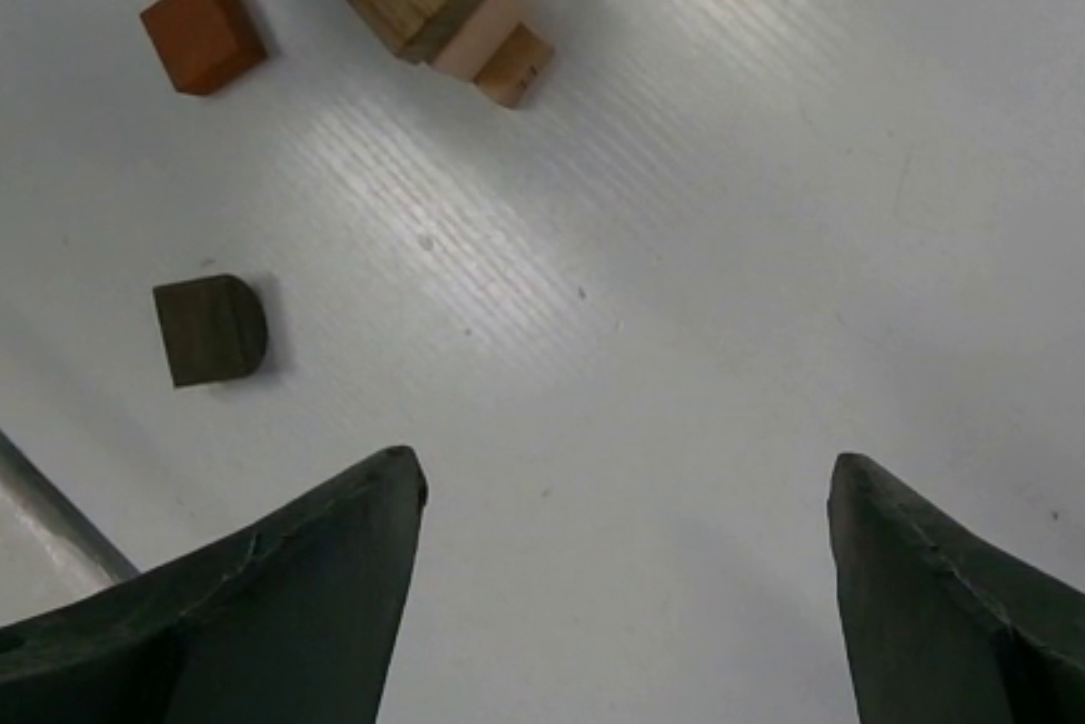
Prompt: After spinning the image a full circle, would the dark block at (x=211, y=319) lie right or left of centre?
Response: Left

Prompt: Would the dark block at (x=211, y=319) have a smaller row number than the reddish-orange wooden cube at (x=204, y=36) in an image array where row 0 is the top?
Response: No

